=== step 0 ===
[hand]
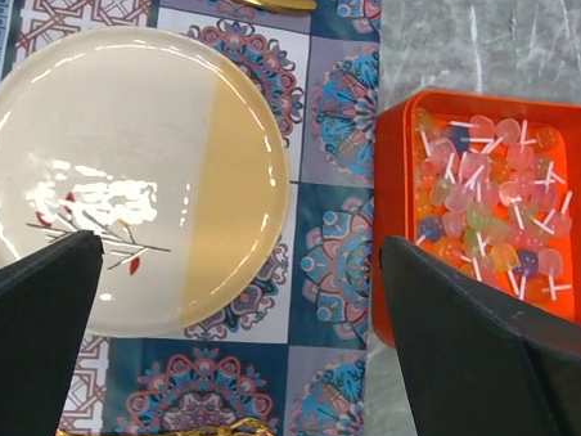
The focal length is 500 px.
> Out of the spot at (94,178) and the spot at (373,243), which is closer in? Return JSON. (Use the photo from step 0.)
{"value": "spot at (94,178)"}
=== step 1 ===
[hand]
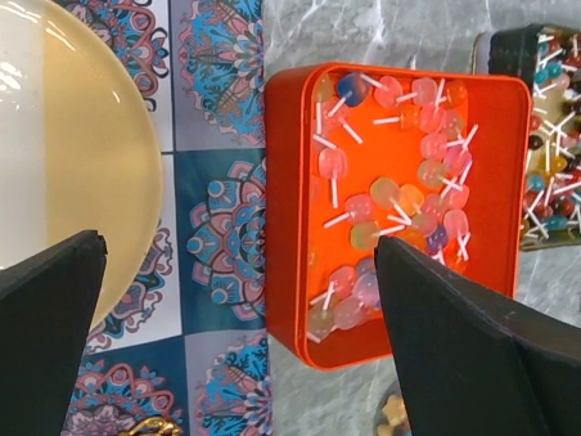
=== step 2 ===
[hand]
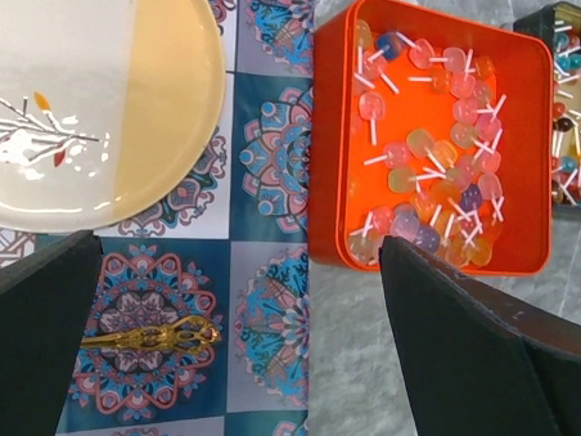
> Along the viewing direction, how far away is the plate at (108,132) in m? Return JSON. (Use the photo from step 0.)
{"value_m": 0.328}
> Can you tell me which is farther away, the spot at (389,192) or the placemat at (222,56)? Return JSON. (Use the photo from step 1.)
{"value": "spot at (389,192)"}
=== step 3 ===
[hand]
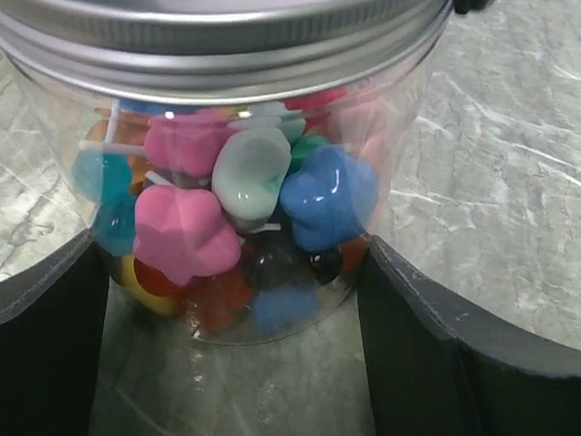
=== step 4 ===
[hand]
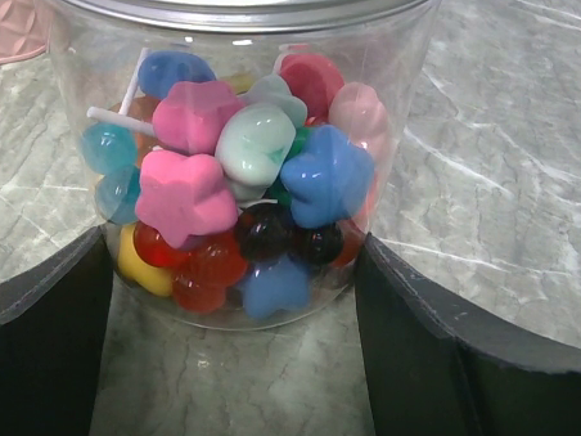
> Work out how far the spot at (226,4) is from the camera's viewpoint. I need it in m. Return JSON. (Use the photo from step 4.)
{"value_m": 0.068}
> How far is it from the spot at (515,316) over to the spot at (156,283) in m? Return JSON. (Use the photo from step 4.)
{"value_m": 0.103}
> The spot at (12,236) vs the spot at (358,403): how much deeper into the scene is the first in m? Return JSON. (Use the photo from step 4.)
{"value_m": 0.023}
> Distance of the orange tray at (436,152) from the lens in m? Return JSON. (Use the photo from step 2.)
{"value_m": 0.412}
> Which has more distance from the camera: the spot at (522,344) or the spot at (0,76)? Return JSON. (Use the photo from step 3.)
{"value": "spot at (0,76)"}
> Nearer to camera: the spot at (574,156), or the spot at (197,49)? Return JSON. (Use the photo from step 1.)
{"value": "spot at (197,49)"}
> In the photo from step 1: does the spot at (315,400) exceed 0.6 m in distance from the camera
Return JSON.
{"value": false}
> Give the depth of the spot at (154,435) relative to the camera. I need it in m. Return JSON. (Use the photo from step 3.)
{"value_m": 0.124}
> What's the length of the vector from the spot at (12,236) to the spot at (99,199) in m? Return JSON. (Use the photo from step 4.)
{"value_m": 0.059}
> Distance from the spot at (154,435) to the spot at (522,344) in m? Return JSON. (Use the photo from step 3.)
{"value_m": 0.089}
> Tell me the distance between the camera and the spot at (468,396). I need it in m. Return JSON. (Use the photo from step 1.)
{"value_m": 0.090}
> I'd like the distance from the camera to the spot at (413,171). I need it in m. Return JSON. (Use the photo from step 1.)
{"value_m": 0.387}
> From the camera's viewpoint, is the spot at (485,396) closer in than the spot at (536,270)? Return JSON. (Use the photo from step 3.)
{"value": true}
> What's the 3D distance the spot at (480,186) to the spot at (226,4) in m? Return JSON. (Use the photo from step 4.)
{"value_m": 0.140}
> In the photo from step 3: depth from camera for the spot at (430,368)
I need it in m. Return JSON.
{"value_m": 0.091}
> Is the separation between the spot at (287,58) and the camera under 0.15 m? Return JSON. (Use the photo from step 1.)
{"value": false}
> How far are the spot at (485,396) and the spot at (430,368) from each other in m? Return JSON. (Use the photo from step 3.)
{"value_m": 0.022}
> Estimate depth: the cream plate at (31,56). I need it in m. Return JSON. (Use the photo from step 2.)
{"value_m": 0.283}
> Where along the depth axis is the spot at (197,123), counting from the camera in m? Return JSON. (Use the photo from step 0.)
{"value_m": 0.346}
